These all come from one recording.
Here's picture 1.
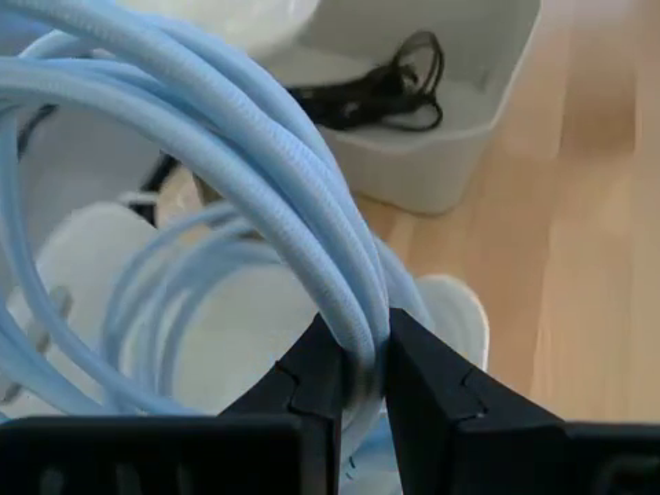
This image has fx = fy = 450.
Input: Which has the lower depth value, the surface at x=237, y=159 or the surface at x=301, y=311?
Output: the surface at x=237, y=159
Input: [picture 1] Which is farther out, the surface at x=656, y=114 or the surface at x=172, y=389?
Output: the surface at x=656, y=114
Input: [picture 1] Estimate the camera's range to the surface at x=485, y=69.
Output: about 32.8 centimetres
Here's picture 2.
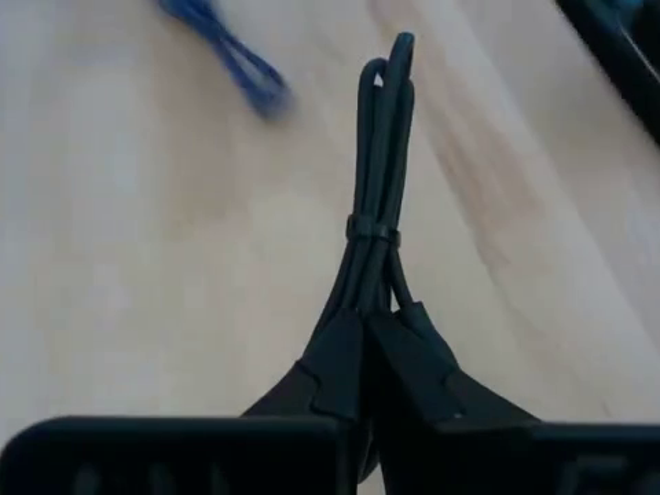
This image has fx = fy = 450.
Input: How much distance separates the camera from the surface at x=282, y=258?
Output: about 19.6 centimetres
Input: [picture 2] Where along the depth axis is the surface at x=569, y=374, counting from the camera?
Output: about 16.8 centimetres
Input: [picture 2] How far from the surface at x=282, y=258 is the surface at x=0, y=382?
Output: about 13.4 centimetres
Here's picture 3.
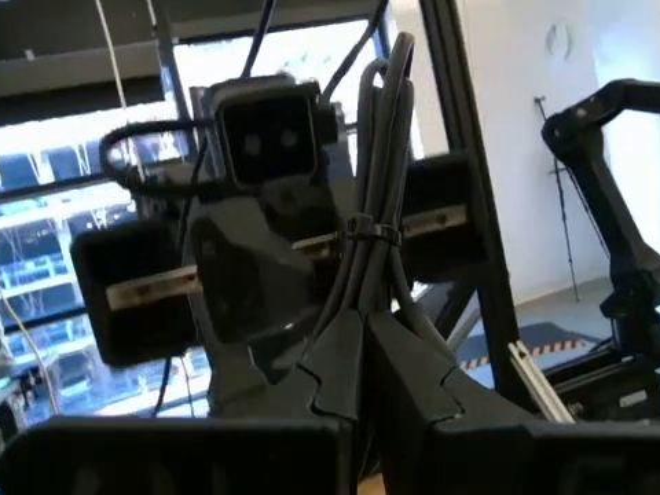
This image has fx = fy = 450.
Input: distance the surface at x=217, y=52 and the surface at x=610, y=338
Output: about 308.8 centimetres
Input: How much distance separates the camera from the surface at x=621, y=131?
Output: about 291.1 centimetres
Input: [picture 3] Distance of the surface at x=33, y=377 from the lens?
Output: about 181.2 centimetres
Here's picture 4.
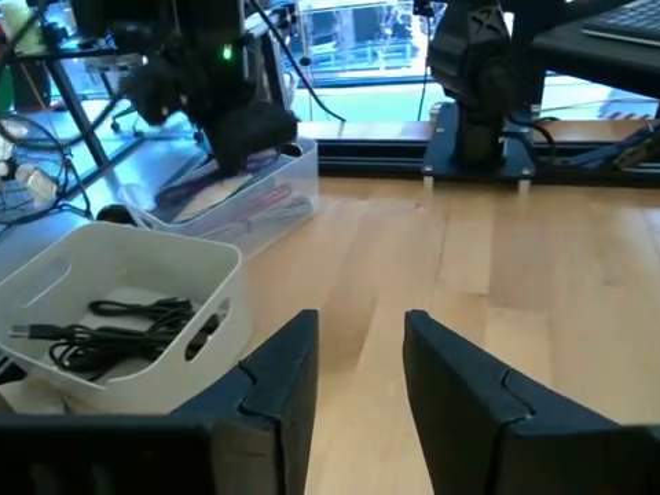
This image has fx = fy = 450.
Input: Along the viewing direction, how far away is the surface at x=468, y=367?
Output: about 7.5 centimetres
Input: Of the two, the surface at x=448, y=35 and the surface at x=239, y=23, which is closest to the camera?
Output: the surface at x=239, y=23
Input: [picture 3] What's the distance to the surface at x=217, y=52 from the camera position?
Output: about 311.5 centimetres
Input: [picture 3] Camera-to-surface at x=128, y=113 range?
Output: about 293.0 centimetres
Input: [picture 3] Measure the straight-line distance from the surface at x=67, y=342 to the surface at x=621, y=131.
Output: about 389.7 centimetres
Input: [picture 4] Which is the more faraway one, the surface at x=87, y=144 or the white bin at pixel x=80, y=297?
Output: the surface at x=87, y=144
